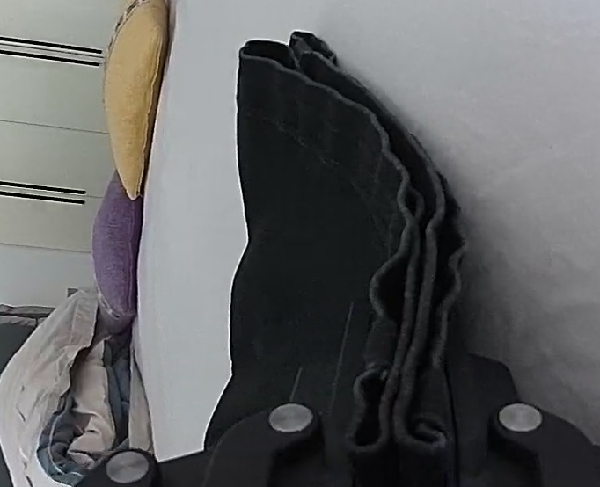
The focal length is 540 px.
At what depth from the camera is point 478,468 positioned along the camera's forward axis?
71 mm

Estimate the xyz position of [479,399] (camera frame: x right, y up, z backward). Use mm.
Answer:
(29, -27, -85)

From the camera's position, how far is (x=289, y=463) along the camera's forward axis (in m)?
0.077

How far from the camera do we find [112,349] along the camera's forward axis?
1430 millimetres

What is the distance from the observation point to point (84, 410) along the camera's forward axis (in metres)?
1.157

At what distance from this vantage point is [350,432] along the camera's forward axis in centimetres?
8.1

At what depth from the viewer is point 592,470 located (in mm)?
60

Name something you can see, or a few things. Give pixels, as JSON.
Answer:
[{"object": "pants", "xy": [329, 232]}]

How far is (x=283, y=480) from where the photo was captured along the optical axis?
2.92 inches

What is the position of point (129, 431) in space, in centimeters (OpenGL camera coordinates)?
(-38.3, -41.6, -110.4)

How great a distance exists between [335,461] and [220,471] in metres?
0.018

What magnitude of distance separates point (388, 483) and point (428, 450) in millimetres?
14

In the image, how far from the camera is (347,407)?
0.088 meters

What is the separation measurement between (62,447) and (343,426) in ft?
3.767
